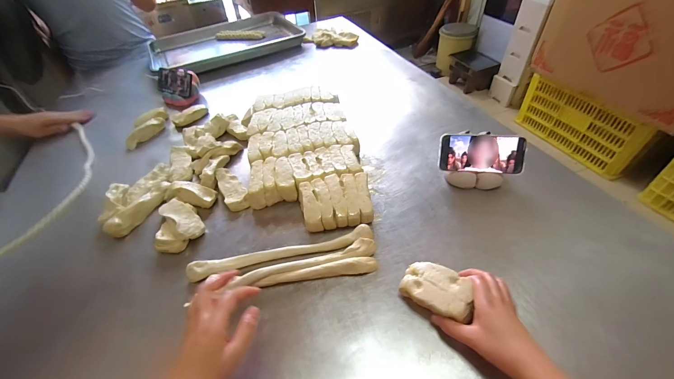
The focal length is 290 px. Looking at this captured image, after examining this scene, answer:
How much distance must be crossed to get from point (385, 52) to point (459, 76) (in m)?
1.283

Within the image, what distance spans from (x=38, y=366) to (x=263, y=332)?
644 millimetres

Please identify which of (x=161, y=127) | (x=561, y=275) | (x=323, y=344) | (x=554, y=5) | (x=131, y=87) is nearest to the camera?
(x=323, y=344)

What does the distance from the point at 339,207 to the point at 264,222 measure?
0.153 meters

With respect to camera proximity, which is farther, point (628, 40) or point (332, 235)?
point (628, 40)

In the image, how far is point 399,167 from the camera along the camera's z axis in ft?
2.147

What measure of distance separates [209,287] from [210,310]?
0.105ft

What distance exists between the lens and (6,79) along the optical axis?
1.035m

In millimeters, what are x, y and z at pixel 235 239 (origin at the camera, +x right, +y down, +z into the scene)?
(-188, 92, 546)

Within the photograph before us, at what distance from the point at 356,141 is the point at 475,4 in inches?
90.09

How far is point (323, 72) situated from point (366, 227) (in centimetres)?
71.9

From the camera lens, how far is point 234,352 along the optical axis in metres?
0.320

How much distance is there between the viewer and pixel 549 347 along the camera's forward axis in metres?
0.398

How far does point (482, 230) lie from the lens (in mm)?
525

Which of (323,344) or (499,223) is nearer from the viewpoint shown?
(323,344)

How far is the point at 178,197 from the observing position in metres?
0.594

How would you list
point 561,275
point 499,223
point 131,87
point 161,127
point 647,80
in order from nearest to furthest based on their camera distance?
point 561,275, point 499,223, point 161,127, point 131,87, point 647,80

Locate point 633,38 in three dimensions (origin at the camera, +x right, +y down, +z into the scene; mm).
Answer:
(1219, -624, 1213)

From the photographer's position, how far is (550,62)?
1.521 meters

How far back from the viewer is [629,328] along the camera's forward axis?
412mm

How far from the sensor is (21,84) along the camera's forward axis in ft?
3.408

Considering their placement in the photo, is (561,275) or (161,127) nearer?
(561,275)

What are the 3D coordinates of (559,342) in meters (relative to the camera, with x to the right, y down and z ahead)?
(0.303, 0.208, 0.401)
